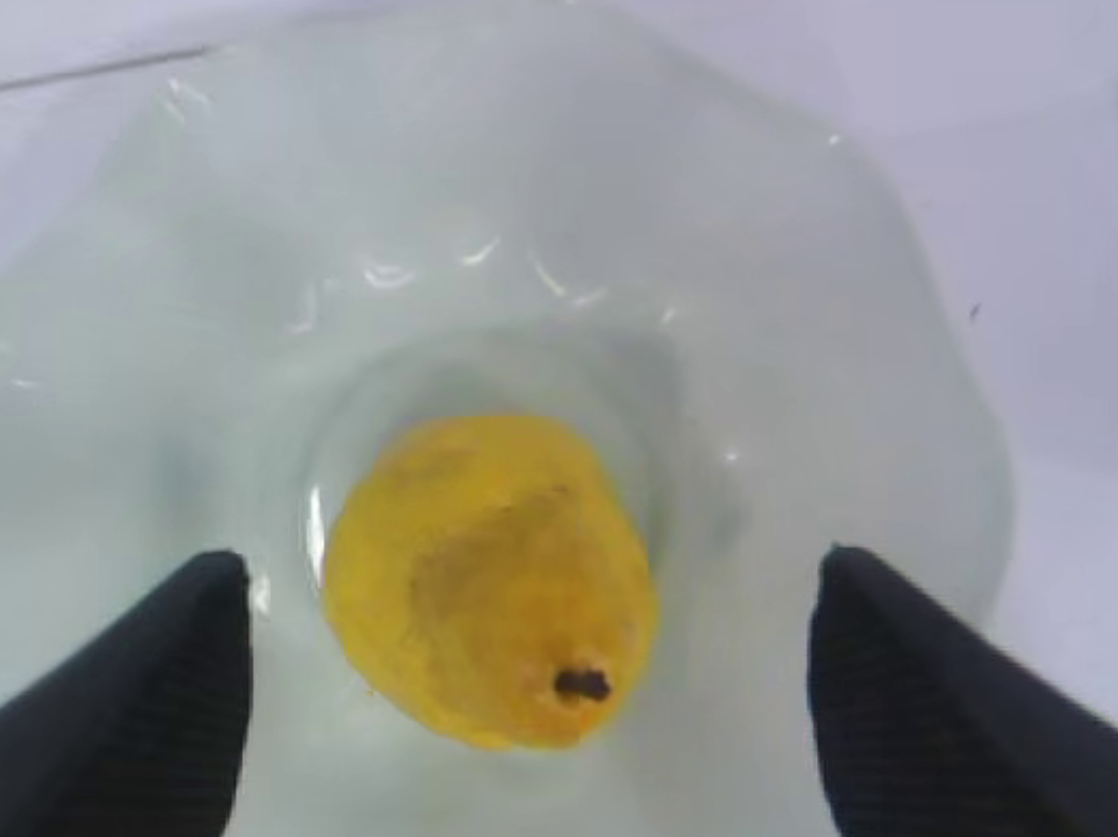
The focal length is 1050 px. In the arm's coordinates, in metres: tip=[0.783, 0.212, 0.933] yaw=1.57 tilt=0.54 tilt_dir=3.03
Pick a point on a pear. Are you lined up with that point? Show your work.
Pear: pixel (492, 574)
Where the gripper would land: (496, 588)
Gap right in the picture ~ 0.000 m
Gap up in the picture ~ 0.003 m
Picture right, in the arm's axes = (cos(yaw), sin(yaw)) = (cos(1.57), sin(1.57)) = (0.001, 1.000)
Picture up, in the arm's axes = (-sin(yaw), cos(yaw)) = (-1.000, 0.001)
Move = gap right * picture right + gap up * picture up = 0.000 * (0.001, 1.000) + 0.003 * (-1.000, 0.001) = (-0.003, 0.000) m
Goal = tip + move = (0.783, 0.212) + (-0.003, 0.000) = (0.780, 0.212) m
Length of the move = sqrt((-0.003)**2 + 0.000**2) = 0.003 m
Lined up (within 0.02 m)? 0.003 < 0.02, so yes
